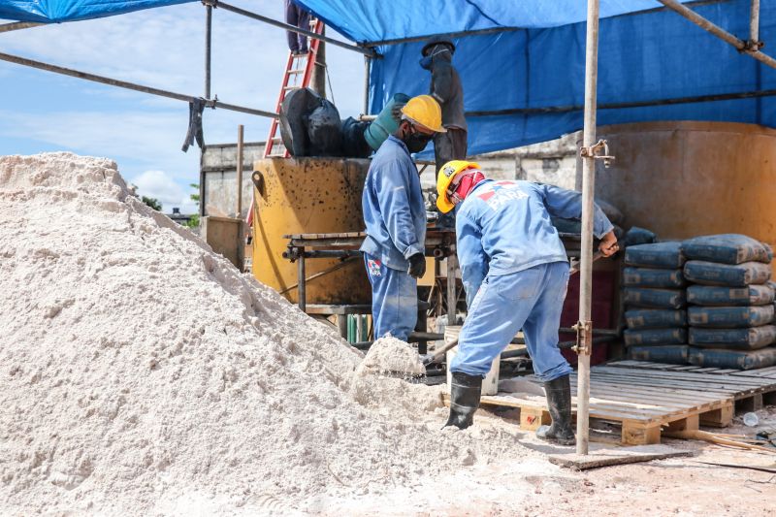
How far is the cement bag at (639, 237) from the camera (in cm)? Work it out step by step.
Edges: (621, 240), (656, 235)
True span ≈ 31.2 cm
Span in pixels = √((656 - 621)² + (240 - 235)²) = 35 px
Focal length ≈ 860 px
Distance from the camera = focal length · true span / span in pixels = 860 · 31.2 / 35 = 766.6 cm
